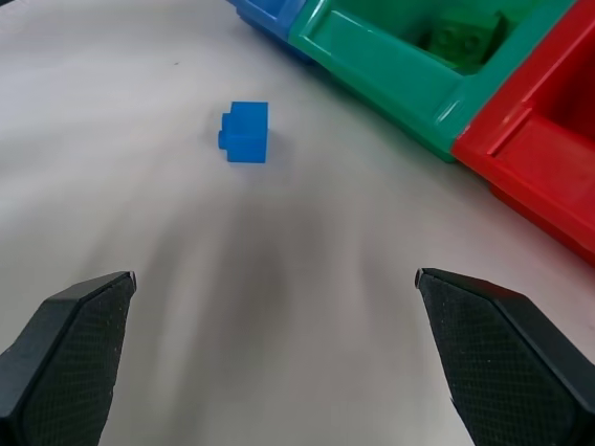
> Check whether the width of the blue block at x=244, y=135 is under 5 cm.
Yep.
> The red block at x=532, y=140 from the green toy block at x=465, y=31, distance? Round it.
12 cm.
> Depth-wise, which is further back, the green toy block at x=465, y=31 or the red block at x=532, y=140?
The green toy block.
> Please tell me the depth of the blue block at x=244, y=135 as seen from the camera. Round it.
20 cm.
